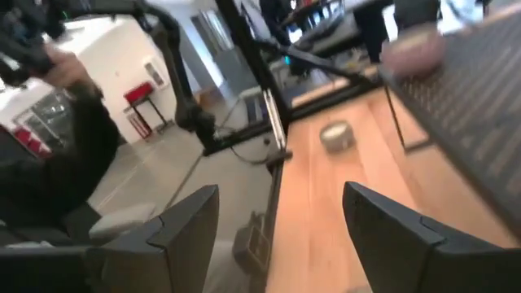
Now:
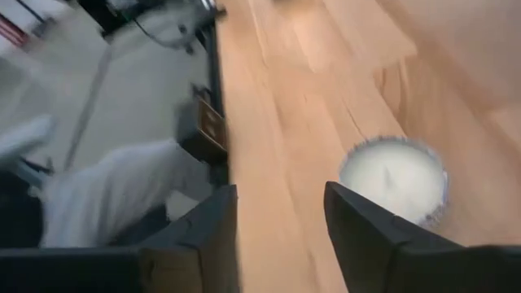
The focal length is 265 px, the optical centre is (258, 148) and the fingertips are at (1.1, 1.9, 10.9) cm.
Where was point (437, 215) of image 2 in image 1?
out of view
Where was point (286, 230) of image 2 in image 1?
out of view
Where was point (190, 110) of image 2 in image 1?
[245, 233]
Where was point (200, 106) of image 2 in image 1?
[253, 231]
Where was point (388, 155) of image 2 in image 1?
out of view
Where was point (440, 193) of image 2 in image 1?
out of view
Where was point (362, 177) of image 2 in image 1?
out of view
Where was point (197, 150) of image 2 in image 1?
[244, 265]
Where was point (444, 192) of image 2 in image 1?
out of view
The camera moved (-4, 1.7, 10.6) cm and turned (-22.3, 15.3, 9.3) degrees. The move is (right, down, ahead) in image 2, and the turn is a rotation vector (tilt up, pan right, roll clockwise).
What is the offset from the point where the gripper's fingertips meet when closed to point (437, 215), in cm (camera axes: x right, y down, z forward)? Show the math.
Match in image 1: out of view, so can't triangulate
Estimated depth ≈ 13.3 cm
Right of the camera = (x - centre x) × depth / focal length = (437 - 258) × 13.3 / 265 = 9.0 cm
Down from the camera = (y - centre y) × depth / focal length = (215 - 148) × 13.3 / 265 = 3.4 cm
From the fingertips = (right, down, depth) - fingertips = (9.0, 3.4, 13.3) - (1.1, 1.9, 10.9) = (7.9, 1.5, 2.4) cm
Would the fingertips close on that exact spot? no
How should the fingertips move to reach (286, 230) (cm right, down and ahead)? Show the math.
Match in image 1: out of view, so can't triangulate
Estimated depth ≈ 19.6 cm
Right of the camera = (x - centre x) × depth / focal length = (286 - 258) × 19.6 / 265 = 2.1 cm
Down from the camera = (y - centre y) × depth / focal length = (230 - 148) × 19.6 / 265 = 6.1 cm
From the fingertips = (right, down, depth) - fingertips = (2.1, 6.1, 19.6) - (1.1, 1.9, 10.9) = (1.0, 4.2, 8.7) cm
Would the fingertips close on that exact spot? no
